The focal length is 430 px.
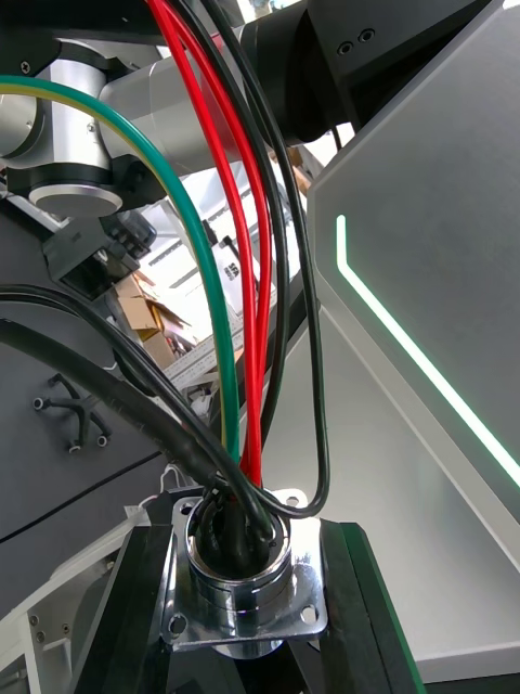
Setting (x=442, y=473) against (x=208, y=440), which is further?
(x=442, y=473)

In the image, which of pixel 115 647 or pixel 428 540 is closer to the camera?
pixel 115 647

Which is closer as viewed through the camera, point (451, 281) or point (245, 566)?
point (245, 566)

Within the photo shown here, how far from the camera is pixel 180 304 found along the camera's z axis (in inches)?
141.86

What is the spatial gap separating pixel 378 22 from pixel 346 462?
23.9 cm

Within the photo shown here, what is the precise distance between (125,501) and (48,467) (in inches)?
21.03

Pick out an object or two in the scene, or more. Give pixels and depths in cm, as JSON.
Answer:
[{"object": "flanged socket", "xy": [244, 590], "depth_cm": 8.9}]

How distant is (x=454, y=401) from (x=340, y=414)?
0.163ft

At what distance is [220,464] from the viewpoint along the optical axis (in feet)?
0.298

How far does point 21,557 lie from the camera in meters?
1.507

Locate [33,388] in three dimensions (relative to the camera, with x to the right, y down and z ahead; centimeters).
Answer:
(-97.7, 19.0, 185.0)

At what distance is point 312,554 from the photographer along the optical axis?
0.334 feet

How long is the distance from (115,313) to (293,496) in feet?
10.338

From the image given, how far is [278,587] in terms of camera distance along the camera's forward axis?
0.094m

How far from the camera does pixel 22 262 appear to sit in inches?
92.12

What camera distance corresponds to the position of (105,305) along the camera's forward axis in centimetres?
301.0

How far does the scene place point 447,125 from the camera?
0.153 metres

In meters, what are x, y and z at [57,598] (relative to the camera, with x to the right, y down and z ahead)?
(-0.159, 0.203, 0.337)
